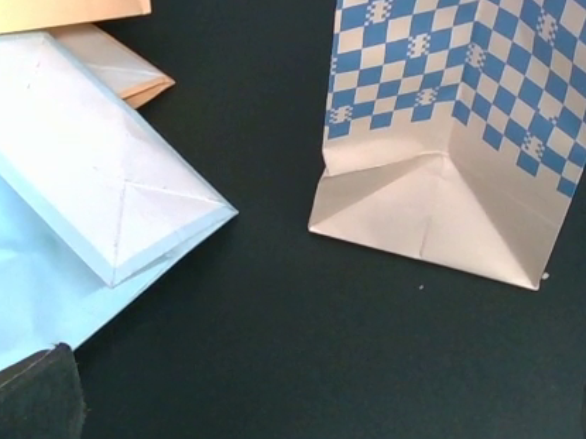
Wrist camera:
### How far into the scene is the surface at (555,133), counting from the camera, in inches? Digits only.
9.4

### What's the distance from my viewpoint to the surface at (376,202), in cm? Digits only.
34.4

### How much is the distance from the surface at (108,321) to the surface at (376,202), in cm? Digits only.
17.5

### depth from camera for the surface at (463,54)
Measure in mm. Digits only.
264

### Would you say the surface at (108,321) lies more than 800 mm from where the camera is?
No.

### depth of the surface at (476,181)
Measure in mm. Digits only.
311

